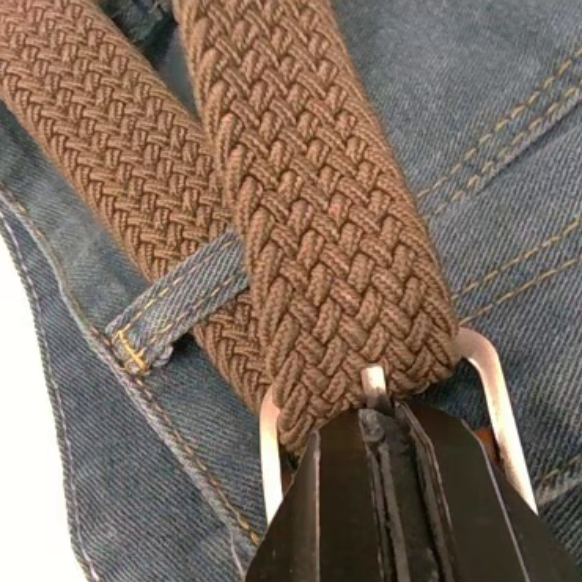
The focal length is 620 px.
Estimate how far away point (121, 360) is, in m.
0.120
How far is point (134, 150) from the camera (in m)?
0.121
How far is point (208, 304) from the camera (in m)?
0.107
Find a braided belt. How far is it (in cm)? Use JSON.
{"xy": [290, 164], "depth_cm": 9.6}
